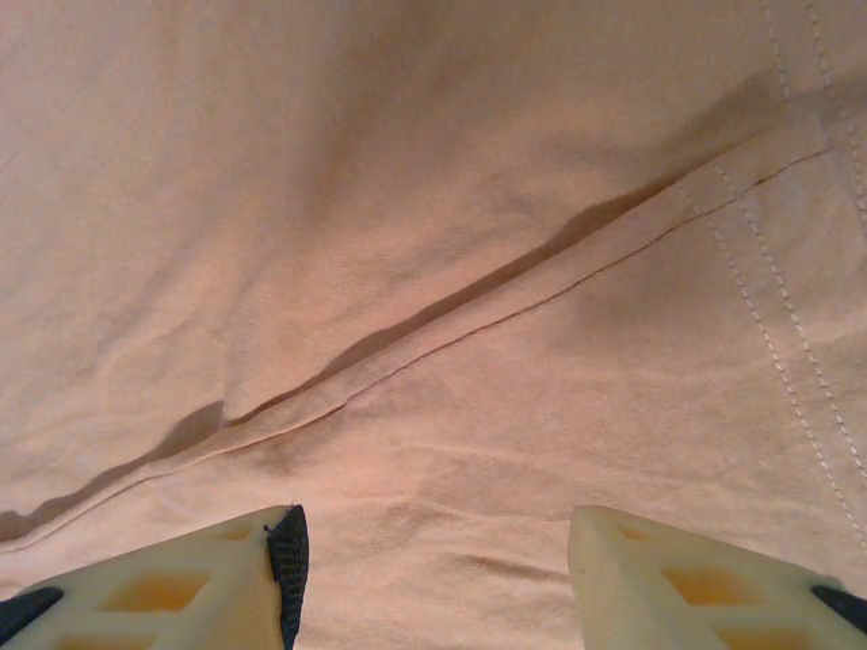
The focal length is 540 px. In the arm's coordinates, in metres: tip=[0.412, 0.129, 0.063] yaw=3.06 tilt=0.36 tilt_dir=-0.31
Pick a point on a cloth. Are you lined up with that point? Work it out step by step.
Cloth: at (435, 274)
Spot straight below the gripper: (503, 399)
Gap right in the picture ≈ -0.019 m
Gap up in the picture ≈ 0.032 m
Picture right, in the arm's axes = (cos(yaw), sin(yaw)) = (cos(3.06), sin(3.06)) = (-0.997, 0.082)
Picture up, in the arm's axes = (-sin(yaw), cos(yaw)) = (-0.082, -0.997)
Move = gap right × picture right + gap up × picture up = -0.019 × (-0.997, 0.082) + 0.032 × (-0.082, -0.997) = (0.016, -0.033) m
New position = tip + move = (0.412, 0.129) + (0.016, -0.033) = (0.428, 0.096) m
Distance to move = √(0.016² + (-0.033)²) = 0.037 m
Lined up (within 0.02 m)? 0.037 ≥ 0.02, so no
